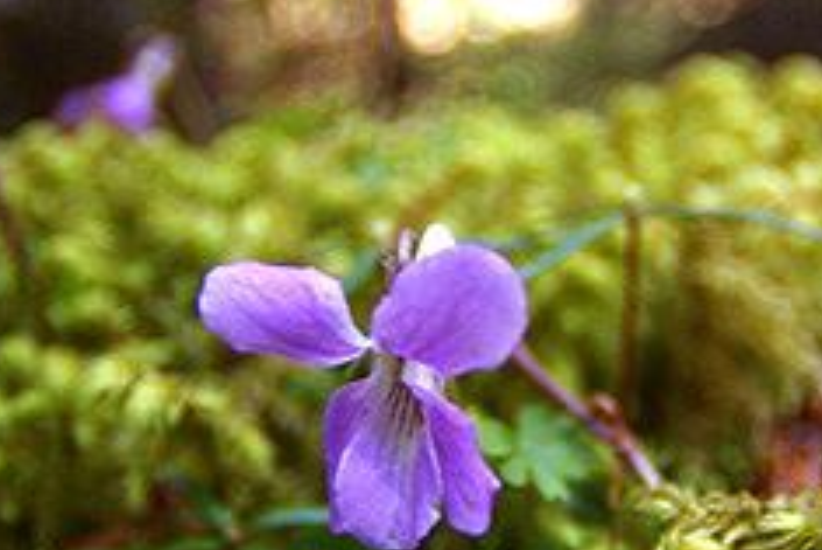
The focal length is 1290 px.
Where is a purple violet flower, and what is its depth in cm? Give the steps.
Location: (400, 387)
Edge pixels: (309, 267), (480, 534)
Apparent span = sqrt((480 - 309)**2 + (534 - 267)**2) = 317 px
True span ~ 1.9 cm
Depth = focal length * true span / apparent span = 1290 * 1.9 / 317 = 7.7 cm
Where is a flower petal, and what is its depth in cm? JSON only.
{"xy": [379, 467], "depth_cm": 8.0}
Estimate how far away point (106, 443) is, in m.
0.11
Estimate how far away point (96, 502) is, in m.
0.11
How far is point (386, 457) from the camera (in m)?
0.08
